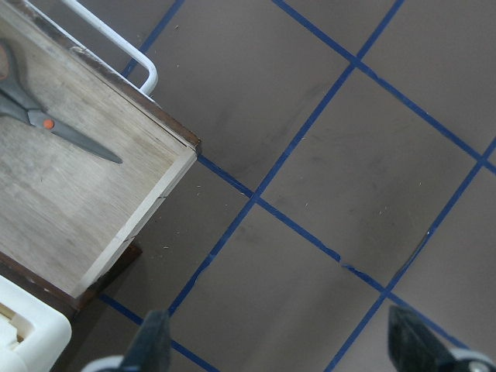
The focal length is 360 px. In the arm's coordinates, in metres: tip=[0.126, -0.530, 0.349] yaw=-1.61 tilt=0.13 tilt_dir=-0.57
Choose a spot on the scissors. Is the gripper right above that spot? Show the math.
Scissors: at (18, 105)
Going straight down, the gripper lands at: (244, 230)
Gap right in the picture ~ -0.233 m
Gap up in the picture ~ 0.149 m
Picture right, in the arm's axes = (cos(yaw), sin(yaw)) = (cos(-1.61), sin(-1.61)) = (-0.039, -0.999)
Picture up, in the arm's axes = (-sin(yaw), cos(yaw)) = (0.999, -0.039)
Move = gap right * picture right + gap up * picture up = -0.233 * (-0.039, -0.999) + 0.149 * (0.999, -0.039) = (0.158, 0.227) m
Goal = tip + move = (0.126, -0.530) + (0.158, 0.227) = (0.284, -0.303) m
Distance to move = sqrt(0.158**2 + 0.227**2) = 0.277 m
Lined up (within 0.02 m)? 0.277 >= 0.02, so no
